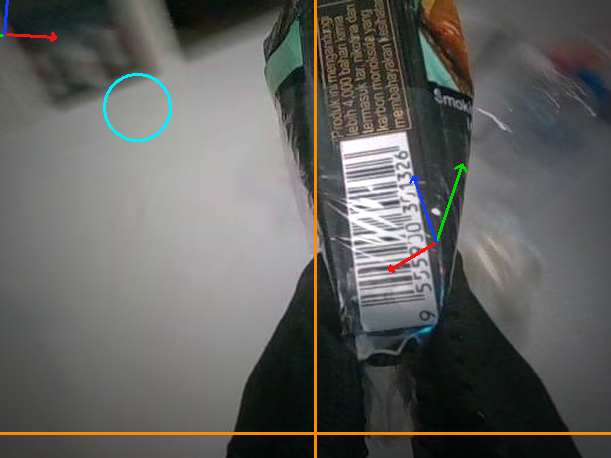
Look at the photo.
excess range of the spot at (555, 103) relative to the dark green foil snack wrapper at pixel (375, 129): 25.4 cm
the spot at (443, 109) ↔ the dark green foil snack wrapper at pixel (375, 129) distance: 1.2 cm
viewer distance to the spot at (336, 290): 6.7 cm
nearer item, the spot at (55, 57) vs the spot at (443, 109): The spot at (443, 109)
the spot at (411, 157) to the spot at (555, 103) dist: 31.4 cm
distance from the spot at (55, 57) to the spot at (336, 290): 109.8 cm
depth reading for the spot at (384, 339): 6.4 cm
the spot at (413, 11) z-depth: 8.2 cm
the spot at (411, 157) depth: 7.0 cm
